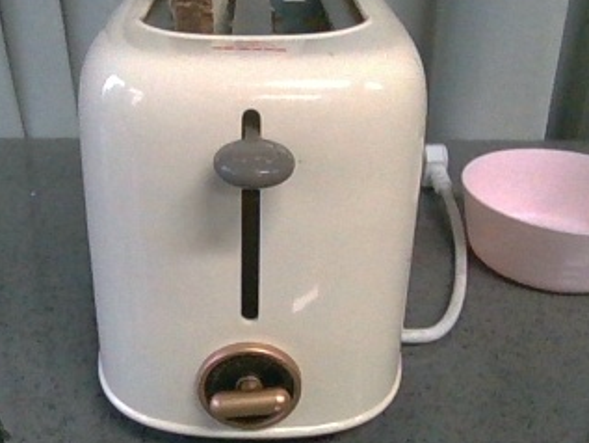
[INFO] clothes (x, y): not in view
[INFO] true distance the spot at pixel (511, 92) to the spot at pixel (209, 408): 44.5 centimetres
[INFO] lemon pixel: can't see any lemon
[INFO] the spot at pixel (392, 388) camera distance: 31.2 centimetres
